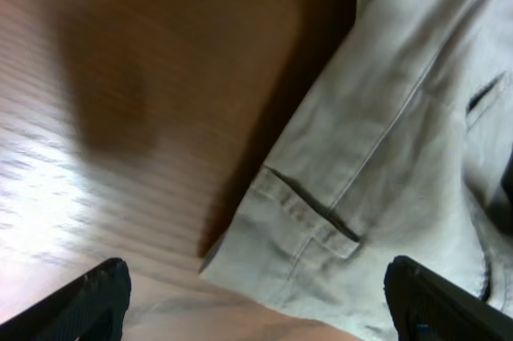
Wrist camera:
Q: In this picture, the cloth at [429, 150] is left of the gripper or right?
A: The cloth at [429, 150]? right.
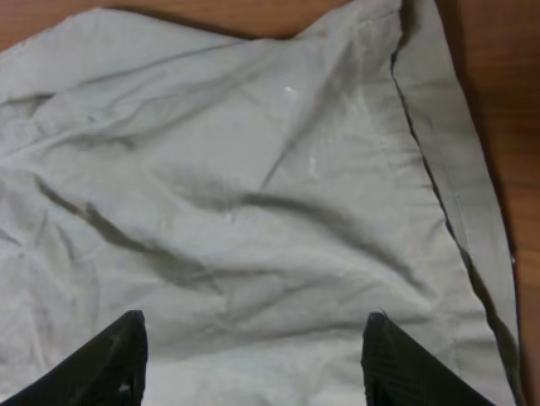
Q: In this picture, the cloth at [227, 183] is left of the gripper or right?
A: The cloth at [227, 183]? left.
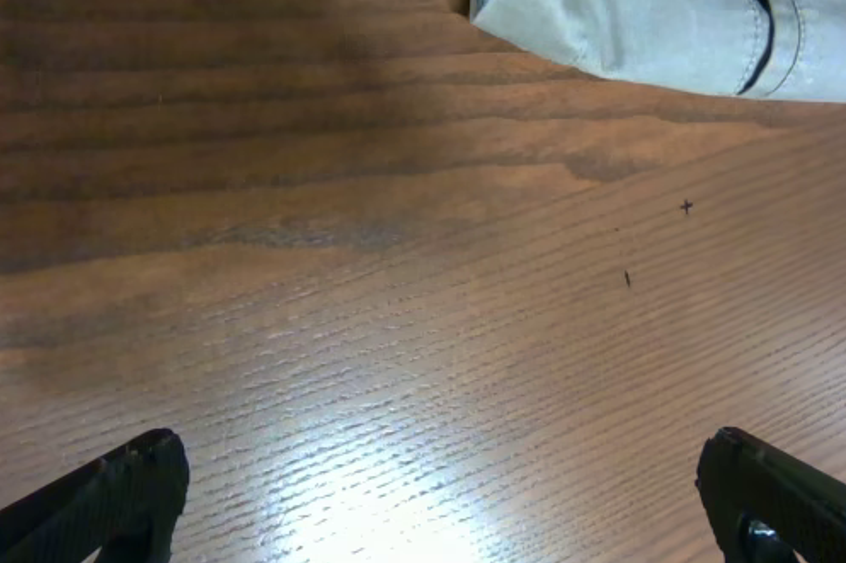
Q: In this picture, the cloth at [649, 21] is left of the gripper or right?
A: The cloth at [649, 21]? right.
